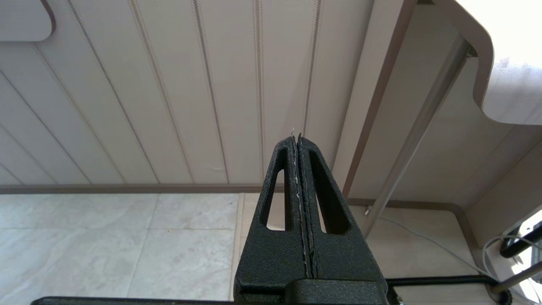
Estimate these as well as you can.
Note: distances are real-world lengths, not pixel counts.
Please estimate how far the spot at x=321, y=89 lies from the spot at x=522, y=46.
=> 48.4cm.
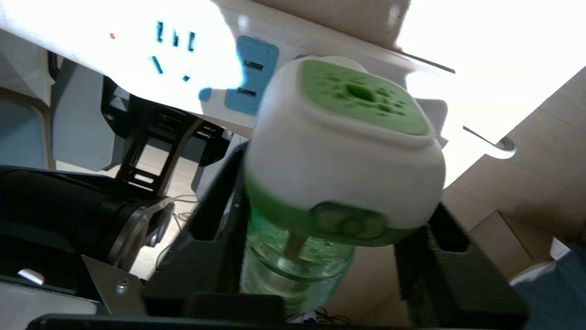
Please estimate how far the spot at x=525, y=32 lies from the spot at x=549, y=230.
=> 159.6cm.
